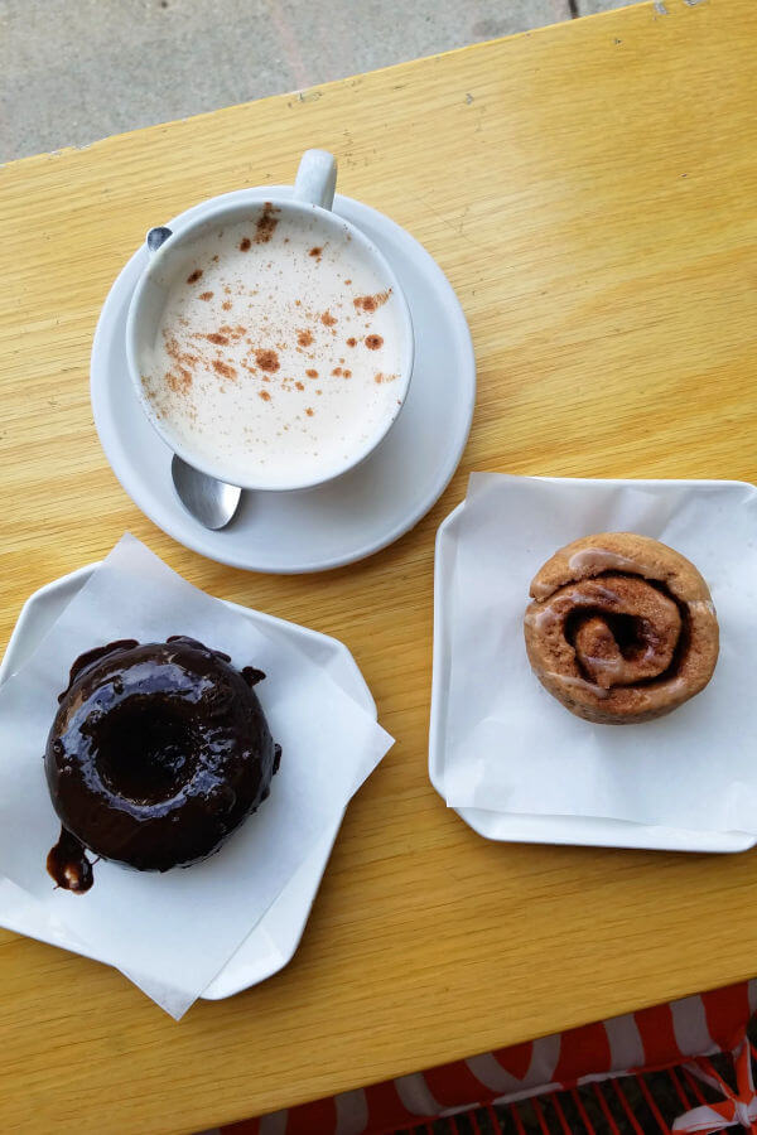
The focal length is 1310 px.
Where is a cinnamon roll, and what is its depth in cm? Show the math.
Position in the image: (620, 628)
Endpoints: (541, 568), (703, 689)
Apparent size = √((703 - 541)² + (689 - 568)²) = 202 px
Real size ≈ 8.1 cm
Distance from the camera = focal length · real size / apparent size = 1310 · 8.1 / 202 = 52.5 cm
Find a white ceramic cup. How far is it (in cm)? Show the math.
Position in the image: (227, 213)
Endpoints: (144, 407), (336, 216)
Apparent size = √((336 - 144)² + (407 - 216)²) = 271 px
Real size ≈ 10.4 cm
Distance from the camera = focal length · real size / apparent size = 1310 · 10.4 / 271 = 50.3 cm
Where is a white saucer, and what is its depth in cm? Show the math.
Position in the image: (341, 501)
Endpoints: (117, 474), (473, 387)
Apparent size = √((473 - 117)² + (474 - 387)²) = 366 px
Real size ≈ 15.1 cm
Distance from the camera = focal length · real size / apparent size = 1310 · 15.1 / 366 = 54.0 cm
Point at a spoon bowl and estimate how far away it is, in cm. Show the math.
Position in the image: (205, 494)
Endpoints: (170, 464), (232, 518)
Apparent size = √((232 - 170)² + (518 - 464)²) = 82 px
Real size ≈ 3.4 cm
Distance from the camera = focal length · real size / apparent size = 1310 · 3.4 / 82 = 54.3 cm
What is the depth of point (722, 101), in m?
0.57
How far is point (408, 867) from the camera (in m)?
0.55
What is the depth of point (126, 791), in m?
0.53
